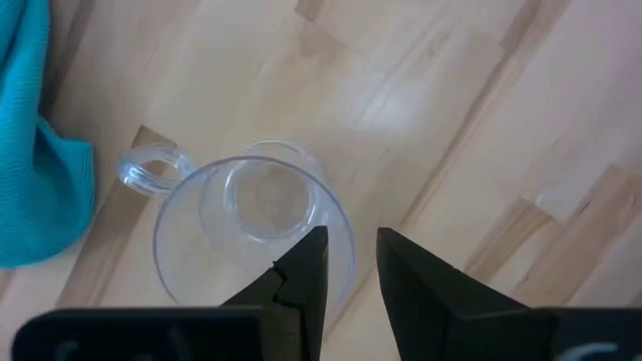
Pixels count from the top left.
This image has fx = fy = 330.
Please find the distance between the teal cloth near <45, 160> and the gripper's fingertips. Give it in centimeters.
16.6 centimetres
